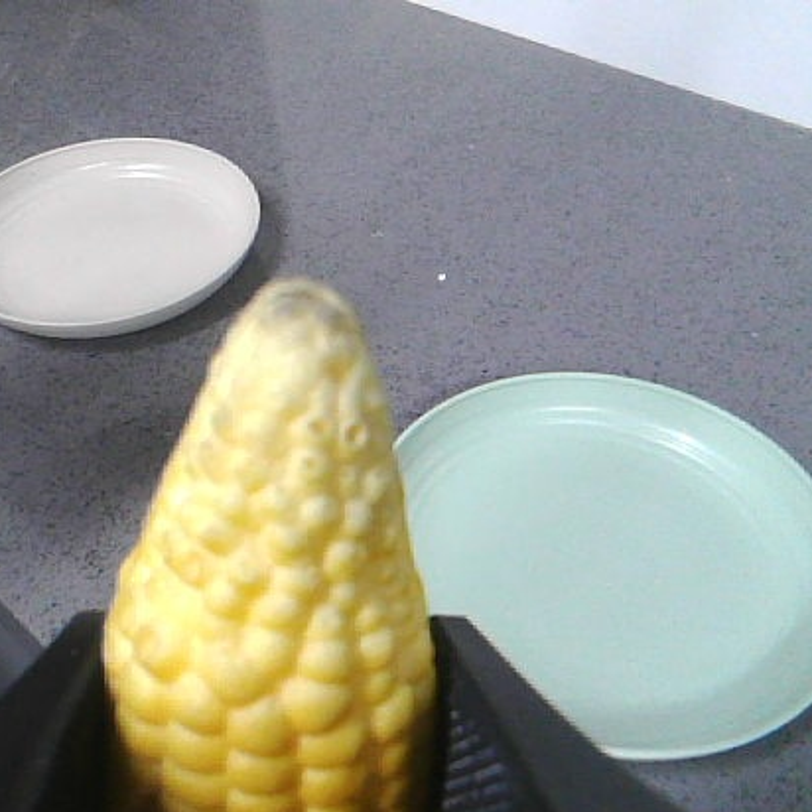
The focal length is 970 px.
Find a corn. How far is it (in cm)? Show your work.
Location: (269, 651)
Edge pixels: (111, 612), (426, 612)
Size in the image = 426 - 111 = 315 px
Physical size ≈ 3.2 cm
Distance from the camera = focal length × physical size / size in the image = 970 × 3.2 / 315 = 9.9 cm
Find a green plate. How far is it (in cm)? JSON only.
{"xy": [655, 562], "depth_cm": 42.0}
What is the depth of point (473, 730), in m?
0.093
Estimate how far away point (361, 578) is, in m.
0.093
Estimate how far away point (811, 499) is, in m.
0.417
